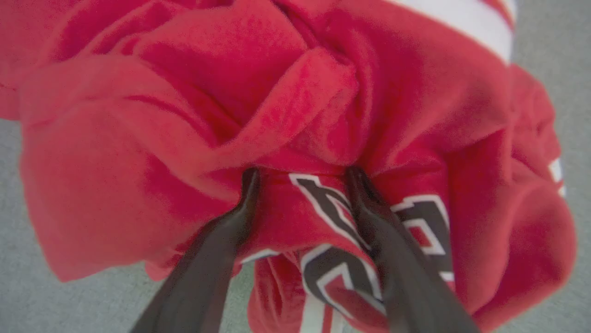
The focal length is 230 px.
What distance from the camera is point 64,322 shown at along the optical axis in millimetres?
120

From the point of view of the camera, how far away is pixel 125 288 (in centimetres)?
11.4
